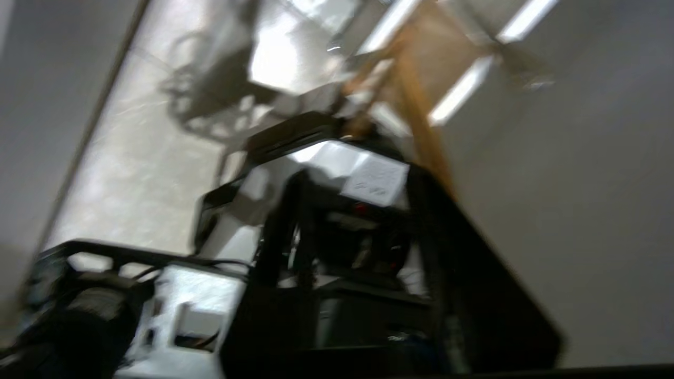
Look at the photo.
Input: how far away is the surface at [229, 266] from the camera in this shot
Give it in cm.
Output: Around 41.3 cm.
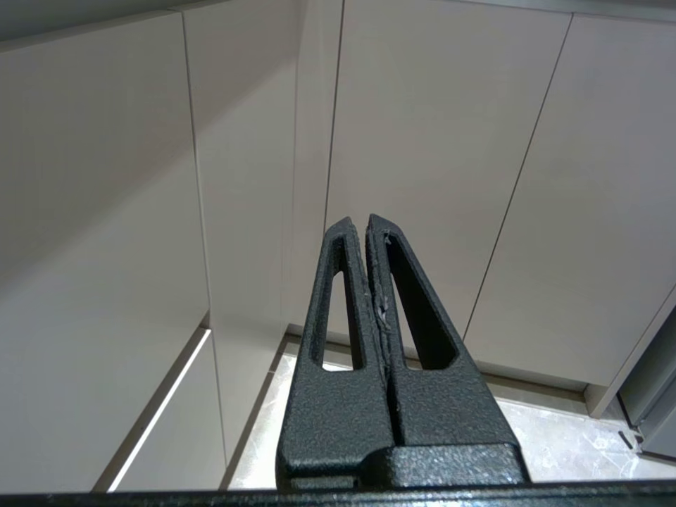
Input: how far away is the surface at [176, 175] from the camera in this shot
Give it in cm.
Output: Around 41.1 cm.
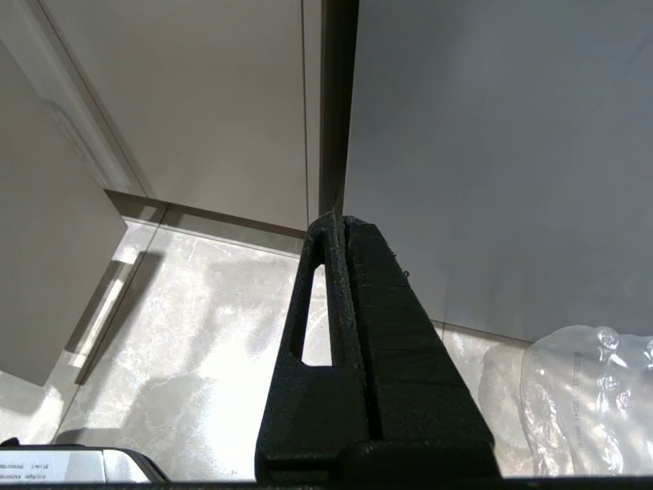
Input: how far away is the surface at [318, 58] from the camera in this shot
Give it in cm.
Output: Around 48.7 cm.
